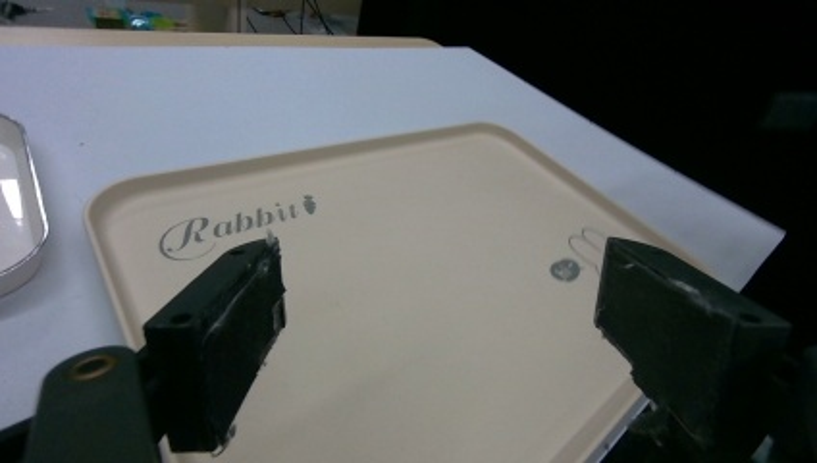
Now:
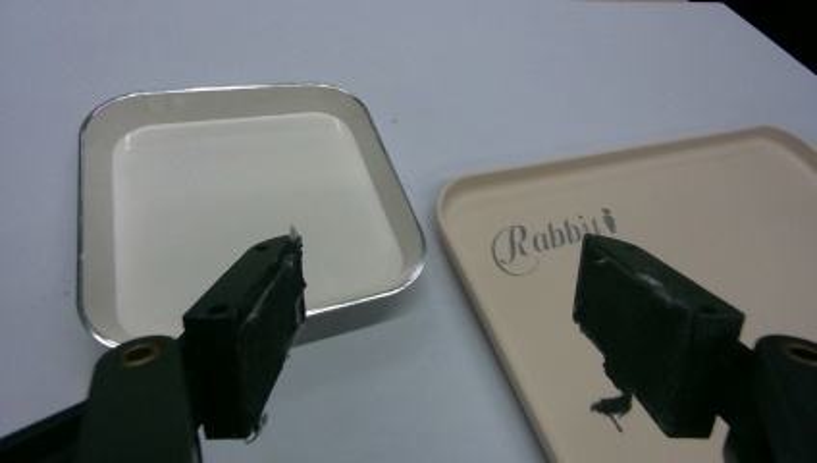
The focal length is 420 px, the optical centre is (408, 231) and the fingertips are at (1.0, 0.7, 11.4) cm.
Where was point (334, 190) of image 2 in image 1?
out of view
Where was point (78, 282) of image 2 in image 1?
out of view
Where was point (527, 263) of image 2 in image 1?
[200, 248]
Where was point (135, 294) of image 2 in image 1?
out of view
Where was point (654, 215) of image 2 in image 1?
[362, 196]
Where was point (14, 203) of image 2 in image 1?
out of view
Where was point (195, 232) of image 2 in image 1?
out of view
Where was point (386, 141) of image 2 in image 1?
[56, 160]
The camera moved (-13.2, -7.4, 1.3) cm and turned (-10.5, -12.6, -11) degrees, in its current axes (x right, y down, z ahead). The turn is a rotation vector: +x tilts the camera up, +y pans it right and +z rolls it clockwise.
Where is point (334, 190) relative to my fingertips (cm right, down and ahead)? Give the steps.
Match in image 1: out of view, so can't triangulate
Estimated depth ≈ 24.7 cm
Right of the camera = (x - centre x) · depth / focal length = (334 - 408) · 24.7 / 420 = -4.4 cm
Down from the camera = (y - centre y) · depth / focal length = (190 - 231) · 24.7 / 420 = -2.4 cm
Offset = (right, down, depth) - fingertips = (-4.4, -2.4, 24.7) - (1.0, 0.7, 11.4) = (-5.4, -3.1, 13.3) cm
Between the fingers? no
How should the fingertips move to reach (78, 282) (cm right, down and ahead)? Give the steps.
Match in image 1: out of view, so can't triangulate
Estimated depth ≈ 17.2 cm
Right of the camera ≈ -13.7 cm
Down from the camera ≈ 2.1 cm
Offset = (right, down, depth) - fingertips = (-13.7, 2.1, 17.2) - (1.0, 0.7, 11.4) = (-14.7, 1.4, 5.8) cm
Between the fingers? no
